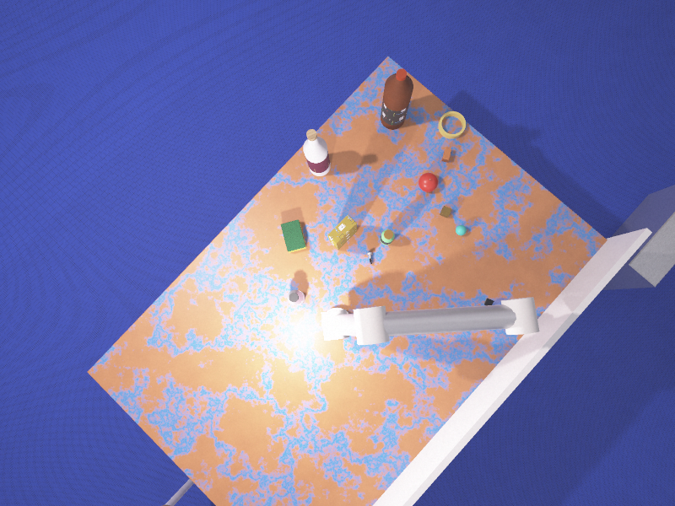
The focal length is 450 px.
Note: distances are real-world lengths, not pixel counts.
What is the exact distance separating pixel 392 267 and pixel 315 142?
1.661ft

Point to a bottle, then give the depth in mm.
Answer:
(396, 99), 1370 mm

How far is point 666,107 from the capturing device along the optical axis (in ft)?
7.348

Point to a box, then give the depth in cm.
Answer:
(342,232), 139.1 cm

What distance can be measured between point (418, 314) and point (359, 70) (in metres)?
1.659

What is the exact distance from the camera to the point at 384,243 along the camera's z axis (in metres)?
1.525

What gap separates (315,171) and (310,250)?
27.3cm

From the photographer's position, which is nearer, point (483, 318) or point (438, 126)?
point (483, 318)

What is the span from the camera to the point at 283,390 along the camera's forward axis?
59.55 inches

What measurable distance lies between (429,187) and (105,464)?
1988mm

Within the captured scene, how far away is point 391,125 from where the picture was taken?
61.53 inches

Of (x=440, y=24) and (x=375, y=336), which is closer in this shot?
(x=375, y=336)

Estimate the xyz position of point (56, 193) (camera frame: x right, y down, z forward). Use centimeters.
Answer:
(-145.0, -30.7, 231.6)

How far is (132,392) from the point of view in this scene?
153.2 cm

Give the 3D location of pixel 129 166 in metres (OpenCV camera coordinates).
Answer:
(-1.072, -0.446, 2.317)

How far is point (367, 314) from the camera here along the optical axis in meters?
1.055

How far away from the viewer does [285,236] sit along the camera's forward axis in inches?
60.37

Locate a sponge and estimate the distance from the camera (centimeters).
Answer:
(294, 236), 153.2 centimeters

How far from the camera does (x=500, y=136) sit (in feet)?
7.404

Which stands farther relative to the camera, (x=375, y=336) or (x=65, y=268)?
(x=65, y=268)
